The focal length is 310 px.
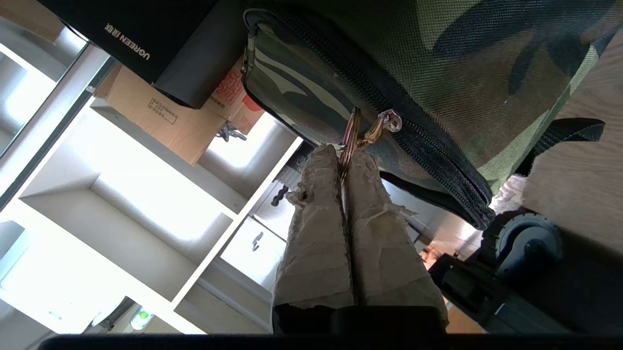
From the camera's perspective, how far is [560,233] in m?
0.545

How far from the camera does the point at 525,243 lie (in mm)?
583

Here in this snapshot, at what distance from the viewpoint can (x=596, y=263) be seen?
0.535 meters

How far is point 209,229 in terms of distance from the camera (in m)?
1.059

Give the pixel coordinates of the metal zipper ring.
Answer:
(351, 133)

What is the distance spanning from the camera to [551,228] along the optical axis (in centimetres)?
55.7

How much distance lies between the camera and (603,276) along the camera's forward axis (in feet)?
1.708

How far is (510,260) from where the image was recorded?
586 millimetres

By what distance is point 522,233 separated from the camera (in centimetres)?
58.7
